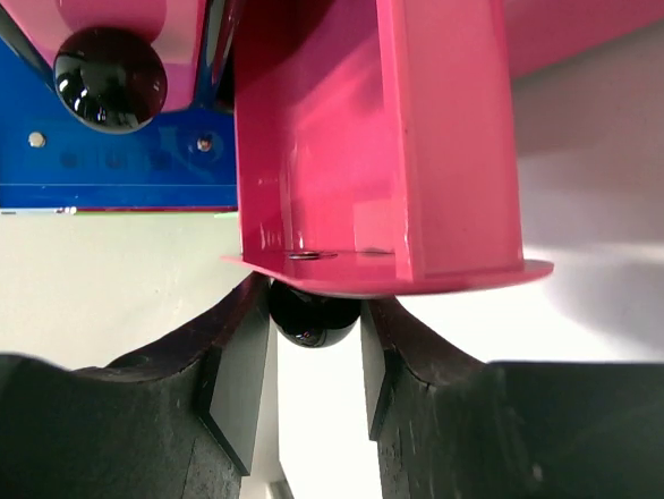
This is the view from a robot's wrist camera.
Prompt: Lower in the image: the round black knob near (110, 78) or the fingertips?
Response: the fingertips

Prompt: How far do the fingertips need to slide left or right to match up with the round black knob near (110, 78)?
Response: left 5.7 cm

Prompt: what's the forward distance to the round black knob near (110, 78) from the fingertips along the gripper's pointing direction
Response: 2.9 cm

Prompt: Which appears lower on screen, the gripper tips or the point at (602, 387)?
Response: the point at (602, 387)

